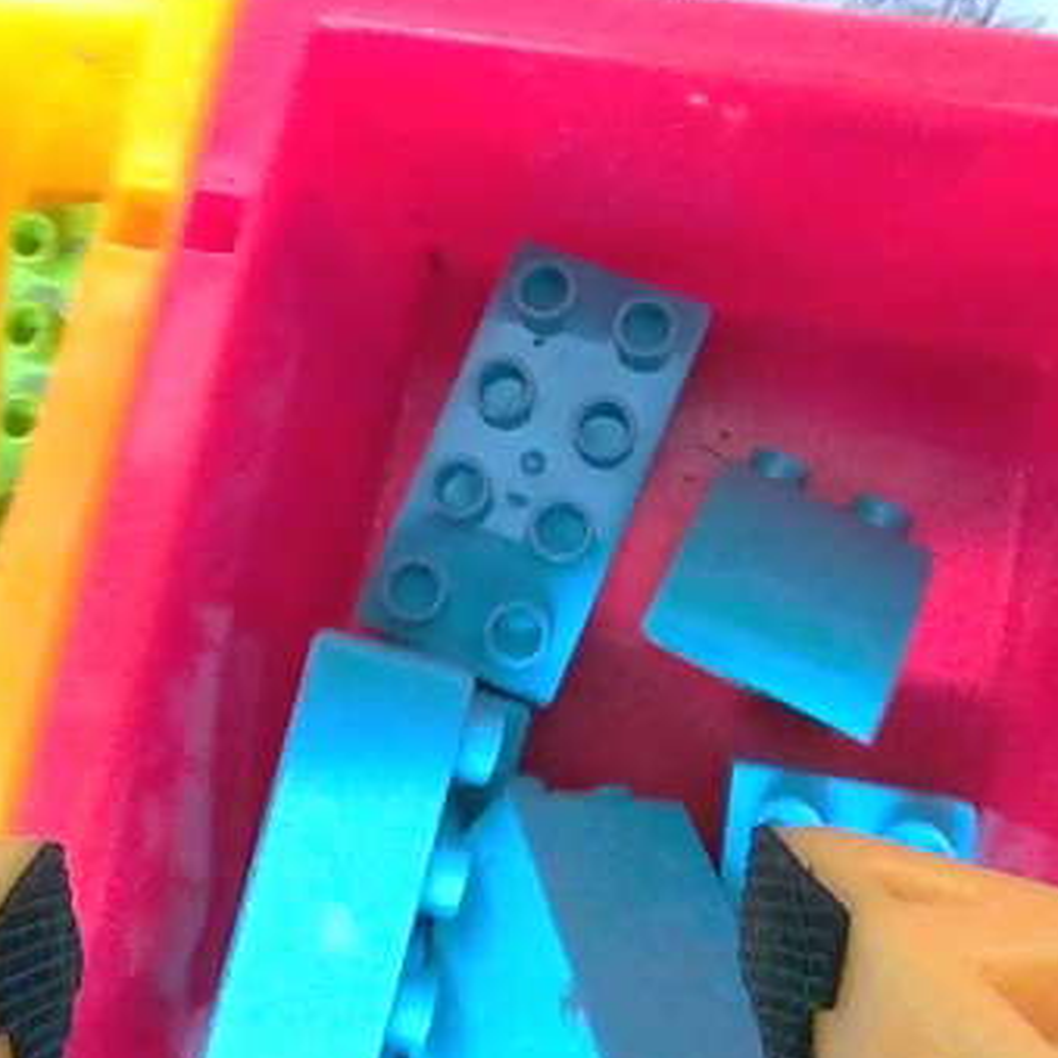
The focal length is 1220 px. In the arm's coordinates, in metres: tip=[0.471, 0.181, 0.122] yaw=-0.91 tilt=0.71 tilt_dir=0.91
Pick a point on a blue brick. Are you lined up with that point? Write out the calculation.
Blue brick: at (394, 741)
Where the gripper would land if lowered straight down: (505, 830)
Error right in the picture ≈ -0.009 m
Error up in the picture ≈ 0.011 m
Picture right, in the arm's axes = (cos(yaw), sin(yaw)) = (cos(-0.91), sin(-0.91)) = (0.614, -0.790)
Picture up, in the arm's axes = (-sin(yaw), cos(yaw)) = (0.790, 0.614)
Move = error right · picture right + error up · picture up = -0.009 · (0.614, -0.790) + 0.011 · (0.790, 0.614) = (0.003, 0.014) m
Goal = tip + move = (0.471, 0.181) + (0.003, 0.014) = (0.474, 0.195) m
Distance to move = √(0.003² + 0.014²) = 0.014 m
Lined up (within 0.02 m)? 0.014 < 0.02, so yes
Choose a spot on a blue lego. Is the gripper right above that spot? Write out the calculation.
Blue lego: at (519, 504)
Where the gripper would land if lowered straight down: (505, 830)
Error right in the picture ≈ 0.002 m
Error up in the picture ≈ 0.044 m
Picture right, in the arm's axes = (cos(yaw), sin(yaw)) = (cos(-0.91), sin(-0.91)) = (0.614, -0.790)
Picture up, in the arm's axes = (-sin(yaw), cos(yaw)) = (0.790, 0.614)
Move = error right · picture right + error up · picture up = 0.002 · (0.614, -0.790) + 0.044 · (0.790, 0.614) = (0.036, 0.025) m
Goal = tip + move = (0.471, 0.181) + (0.036, 0.025) = (0.507, 0.206) m
Distance to move = √(0.036² + 0.025²) = 0.044 m
Lined up (within 0.02 m)? 0.044 ≥ 0.02, so no
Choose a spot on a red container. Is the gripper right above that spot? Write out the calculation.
Red container: at (1047, 288)
Where the gripper would land if lowered straight down: (505, 830)
Error right in the picture ≈ 0.074 m
Error up in the picture ≈ 0.067 m
Picture right, in the arm's axes = (cos(yaw), sin(yaw)) = (cos(-0.91), sin(-0.91)) = (0.614, -0.790)
Picture up, in the arm's axes = (-sin(yaw), cos(yaw)) = (0.790, 0.614)
Move = error right · picture right + error up · picture up = 0.074 · (0.614, -0.790) + 0.067 · (0.790, 0.614) = (0.098, -0.017) m
Goal = tip + move = (0.471, 0.181) + (0.098, -0.017) = (0.569, 0.164) m
Distance to move = √(0.098² + (-0.017)²) = 0.099 m
Lined up (within 0.02 m)? 0.099 ≥ 0.02, so no
